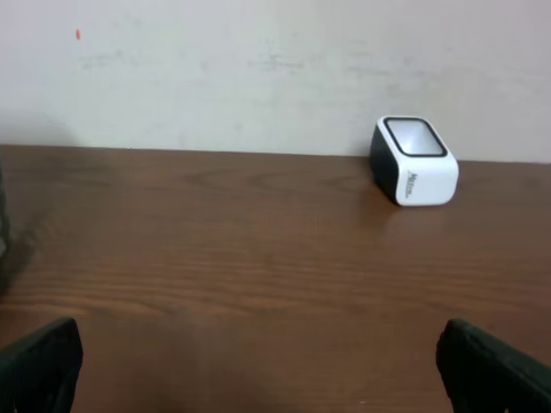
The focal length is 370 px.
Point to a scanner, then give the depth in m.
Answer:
[416, 161], 0.482 m

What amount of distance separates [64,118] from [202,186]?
0.818 feet

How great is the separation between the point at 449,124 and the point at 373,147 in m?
0.167

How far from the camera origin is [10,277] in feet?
1.065

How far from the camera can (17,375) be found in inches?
2.70

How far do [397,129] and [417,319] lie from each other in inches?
11.18

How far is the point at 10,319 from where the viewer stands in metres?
0.286

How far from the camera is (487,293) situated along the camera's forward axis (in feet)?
1.218

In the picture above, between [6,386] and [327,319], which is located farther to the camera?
[327,319]

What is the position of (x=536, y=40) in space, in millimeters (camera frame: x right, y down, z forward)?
(394, -250, 575)

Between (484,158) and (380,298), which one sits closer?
(380,298)

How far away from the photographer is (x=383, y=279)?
14.74 inches

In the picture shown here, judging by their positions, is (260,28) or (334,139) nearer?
(260,28)

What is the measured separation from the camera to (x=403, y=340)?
1.021 ft

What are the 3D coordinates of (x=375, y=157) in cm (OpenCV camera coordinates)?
(14.8, -7.2, 55.7)

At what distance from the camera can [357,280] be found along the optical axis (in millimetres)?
369

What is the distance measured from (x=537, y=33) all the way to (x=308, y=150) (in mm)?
381

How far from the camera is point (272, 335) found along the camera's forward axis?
0.302 m
